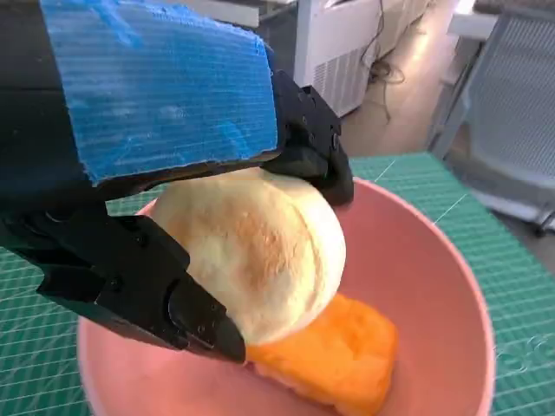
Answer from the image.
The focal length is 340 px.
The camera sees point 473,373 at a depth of 15.9 cm.
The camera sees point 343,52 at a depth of 154.3 cm.
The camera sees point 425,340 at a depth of 19.9 cm.
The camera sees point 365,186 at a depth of 25.2 cm.
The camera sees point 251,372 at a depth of 21.8 cm.
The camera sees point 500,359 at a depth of 24.6 cm.
